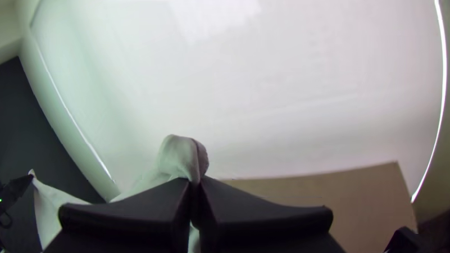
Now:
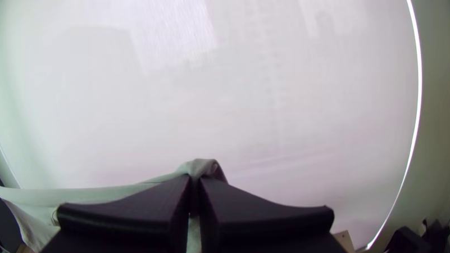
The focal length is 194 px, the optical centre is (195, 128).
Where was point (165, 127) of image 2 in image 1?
[263, 55]
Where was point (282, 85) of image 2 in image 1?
[345, 24]
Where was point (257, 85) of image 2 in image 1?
[328, 23]
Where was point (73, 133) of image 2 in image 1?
[174, 70]
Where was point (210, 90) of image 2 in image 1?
[296, 26]
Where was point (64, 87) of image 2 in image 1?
[166, 31]
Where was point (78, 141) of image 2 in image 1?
[179, 77]
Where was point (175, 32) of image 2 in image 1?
out of view
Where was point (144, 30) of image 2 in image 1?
out of view
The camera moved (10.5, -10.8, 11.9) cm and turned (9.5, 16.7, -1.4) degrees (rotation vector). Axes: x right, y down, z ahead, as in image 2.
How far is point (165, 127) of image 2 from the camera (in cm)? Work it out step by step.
In image 1: (263, 55)
Lens distortion: too large to triangulate
Depth by eye: about 41.2 cm
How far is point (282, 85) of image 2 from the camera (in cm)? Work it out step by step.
In image 1: (345, 24)
Lens distortion: too large to triangulate
Depth by eye: about 33.3 cm
